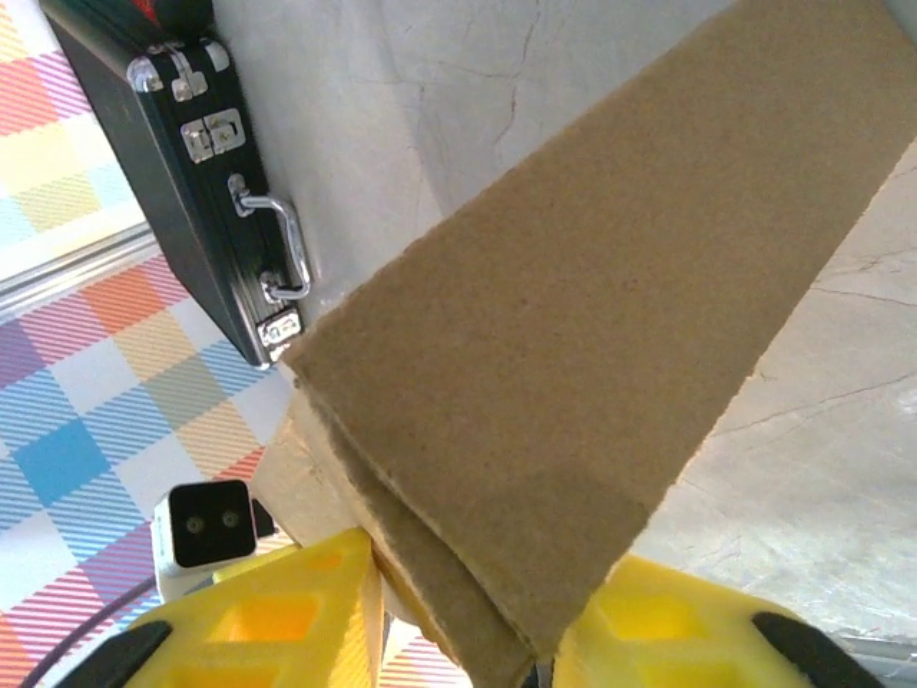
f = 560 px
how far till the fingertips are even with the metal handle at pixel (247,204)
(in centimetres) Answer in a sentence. Along where the gripper points, the separation between its tips and the metal handle at pixel (247,204) is 35.7 cm.
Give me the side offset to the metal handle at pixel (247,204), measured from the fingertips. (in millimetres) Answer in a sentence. The side offset from the fingertips to the metal handle at pixel (247,204) works out to 157 mm to the left.
